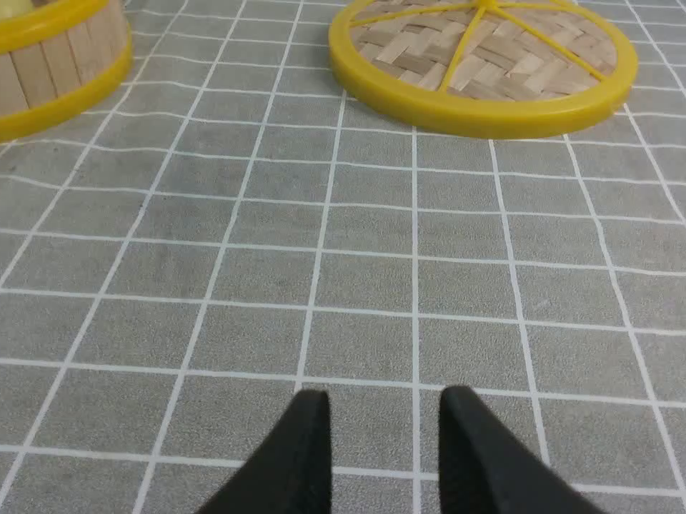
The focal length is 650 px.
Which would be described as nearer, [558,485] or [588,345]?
[558,485]

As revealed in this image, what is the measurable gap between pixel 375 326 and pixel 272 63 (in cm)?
27.3

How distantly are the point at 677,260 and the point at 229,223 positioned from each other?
23.7 centimetres

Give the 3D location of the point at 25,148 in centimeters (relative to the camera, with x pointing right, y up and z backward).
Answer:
(-19.0, 6.5, -39.5)

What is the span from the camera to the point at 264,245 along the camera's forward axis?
0.335 m

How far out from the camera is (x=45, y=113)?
1.337ft

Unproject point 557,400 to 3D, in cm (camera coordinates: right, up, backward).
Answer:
(8.9, -6.0, -26.7)

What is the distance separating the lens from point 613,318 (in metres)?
0.303

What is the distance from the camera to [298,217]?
1.159 feet

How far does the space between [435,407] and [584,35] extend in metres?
0.355

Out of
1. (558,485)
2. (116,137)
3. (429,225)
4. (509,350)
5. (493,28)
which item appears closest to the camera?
(558,485)

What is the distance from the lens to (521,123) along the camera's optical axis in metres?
0.413

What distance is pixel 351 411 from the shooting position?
0.260 meters

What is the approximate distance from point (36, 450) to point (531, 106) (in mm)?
338

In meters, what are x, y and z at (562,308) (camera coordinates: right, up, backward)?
(0.105, -0.025, -0.307)

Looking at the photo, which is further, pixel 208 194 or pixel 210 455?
pixel 208 194

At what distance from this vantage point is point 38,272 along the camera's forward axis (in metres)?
0.318

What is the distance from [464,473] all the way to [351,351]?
0.190 metres

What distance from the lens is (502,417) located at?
0.853ft

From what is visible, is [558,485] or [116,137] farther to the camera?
[116,137]

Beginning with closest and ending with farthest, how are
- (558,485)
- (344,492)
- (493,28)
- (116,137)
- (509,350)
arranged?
(558,485)
(344,492)
(509,350)
(116,137)
(493,28)

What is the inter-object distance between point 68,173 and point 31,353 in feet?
0.442

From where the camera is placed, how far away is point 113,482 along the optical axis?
0.236m
